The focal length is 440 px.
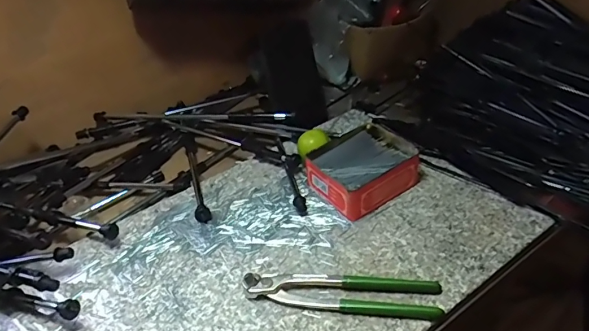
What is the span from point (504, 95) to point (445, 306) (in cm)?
34.7

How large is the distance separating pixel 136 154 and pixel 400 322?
1.592ft

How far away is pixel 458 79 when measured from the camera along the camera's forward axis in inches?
26.84

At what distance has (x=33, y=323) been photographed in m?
0.46

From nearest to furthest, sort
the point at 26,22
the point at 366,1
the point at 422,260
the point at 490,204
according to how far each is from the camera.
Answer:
the point at 422,260
the point at 490,204
the point at 26,22
the point at 366,1

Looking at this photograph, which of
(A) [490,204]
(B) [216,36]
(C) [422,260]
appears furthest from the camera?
(B) [216,36]

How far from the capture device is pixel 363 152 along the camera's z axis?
63.3 cm

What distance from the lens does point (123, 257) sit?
52.6 centimetres

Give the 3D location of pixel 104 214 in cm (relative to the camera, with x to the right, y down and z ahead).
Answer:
(-27.4, 7.2, 63.2)

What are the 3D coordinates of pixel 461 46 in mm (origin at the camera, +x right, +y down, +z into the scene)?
(281, -198, 743)

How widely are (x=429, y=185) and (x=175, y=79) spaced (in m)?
0.49

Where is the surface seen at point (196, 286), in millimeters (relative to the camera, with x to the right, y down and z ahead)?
(-109, 134, 482)

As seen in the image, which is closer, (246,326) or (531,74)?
(246,326)

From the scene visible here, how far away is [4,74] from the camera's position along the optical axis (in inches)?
25.55

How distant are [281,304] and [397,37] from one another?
0.55m

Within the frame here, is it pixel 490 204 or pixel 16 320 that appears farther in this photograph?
pixel 490 204

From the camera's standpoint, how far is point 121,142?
76.2 cm

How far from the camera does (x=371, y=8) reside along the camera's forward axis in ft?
2.79

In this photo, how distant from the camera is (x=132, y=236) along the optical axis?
1.808 ft

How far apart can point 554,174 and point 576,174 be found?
0.92 inches

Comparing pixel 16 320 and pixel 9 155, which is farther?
pixel 9 155

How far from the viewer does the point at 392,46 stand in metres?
0.81

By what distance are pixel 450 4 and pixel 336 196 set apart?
564 millimetres
